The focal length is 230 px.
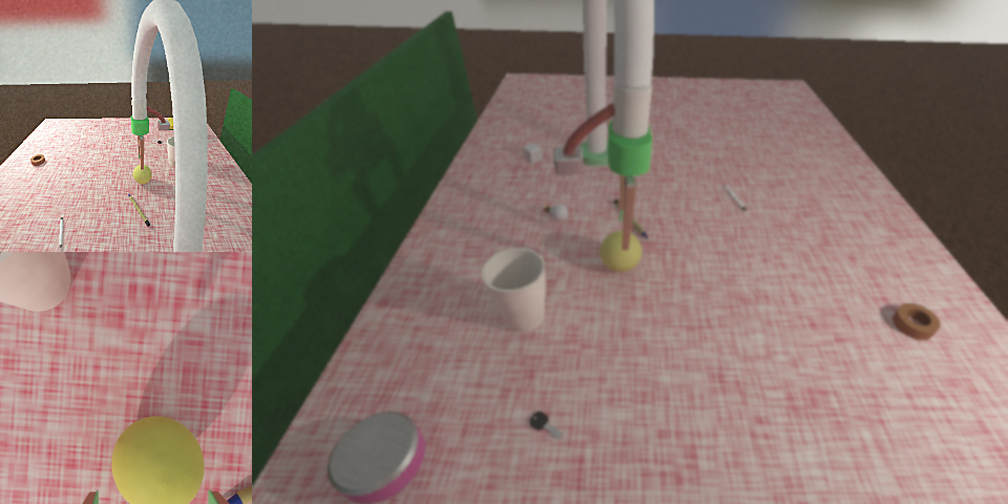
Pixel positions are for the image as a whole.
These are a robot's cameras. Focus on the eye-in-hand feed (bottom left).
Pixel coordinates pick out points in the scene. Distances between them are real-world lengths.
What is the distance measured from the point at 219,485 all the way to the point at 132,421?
9.7 centimetres

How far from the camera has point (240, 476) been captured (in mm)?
199

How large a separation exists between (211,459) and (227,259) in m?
0.176

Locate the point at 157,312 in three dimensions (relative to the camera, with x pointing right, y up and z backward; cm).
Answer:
(2.8, 5.7, -19.4)

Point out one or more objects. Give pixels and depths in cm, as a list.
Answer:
- ball [157, 462]: 13.4 cm

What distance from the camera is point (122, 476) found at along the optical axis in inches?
5.66

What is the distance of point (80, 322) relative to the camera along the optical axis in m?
0.195

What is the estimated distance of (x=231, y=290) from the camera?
193 mm

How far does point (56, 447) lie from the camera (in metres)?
0.200

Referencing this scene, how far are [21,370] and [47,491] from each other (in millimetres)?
108

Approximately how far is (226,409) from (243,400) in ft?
0.056

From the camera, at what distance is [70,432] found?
199mm

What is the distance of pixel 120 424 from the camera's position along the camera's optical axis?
19.9 cm

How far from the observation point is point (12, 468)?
0.659 ft

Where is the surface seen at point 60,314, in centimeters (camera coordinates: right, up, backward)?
(-5.6, 5.4, -19.5)
